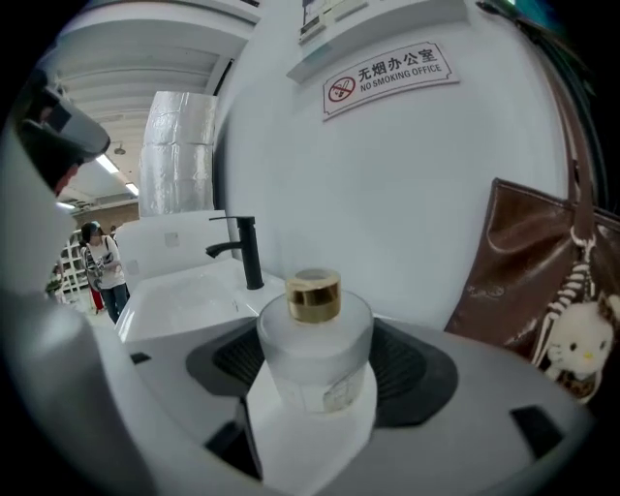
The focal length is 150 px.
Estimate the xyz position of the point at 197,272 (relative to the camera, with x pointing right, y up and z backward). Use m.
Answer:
(-0.449, -0.102, -0.475)

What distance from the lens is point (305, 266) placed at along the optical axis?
34.8 cm

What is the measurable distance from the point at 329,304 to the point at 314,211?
25.8 centimetres

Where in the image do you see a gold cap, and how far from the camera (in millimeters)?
(313,294), 65 millimeters

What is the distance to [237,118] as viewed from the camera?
0.533 meters

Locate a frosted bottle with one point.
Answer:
[315, 350]

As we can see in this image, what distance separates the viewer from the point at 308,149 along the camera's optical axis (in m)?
0.288

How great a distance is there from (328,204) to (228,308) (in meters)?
0.397

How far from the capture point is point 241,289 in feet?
1.169

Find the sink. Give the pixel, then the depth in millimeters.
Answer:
(184, 290), 408 millimeters

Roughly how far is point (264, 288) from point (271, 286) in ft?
0.059

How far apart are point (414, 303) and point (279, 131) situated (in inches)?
20.08

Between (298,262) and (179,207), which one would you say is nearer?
(298,262)

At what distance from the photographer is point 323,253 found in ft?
1.001

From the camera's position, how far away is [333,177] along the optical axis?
25.9 centimetres

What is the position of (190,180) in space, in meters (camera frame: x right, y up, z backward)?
(-0.575, 0.310, -0.532)

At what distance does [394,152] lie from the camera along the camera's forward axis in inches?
7.02

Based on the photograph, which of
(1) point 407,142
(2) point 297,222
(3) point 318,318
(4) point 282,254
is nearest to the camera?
(3) point 318,318

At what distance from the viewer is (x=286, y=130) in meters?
0.327

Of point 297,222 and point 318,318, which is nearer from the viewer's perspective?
point 318,318
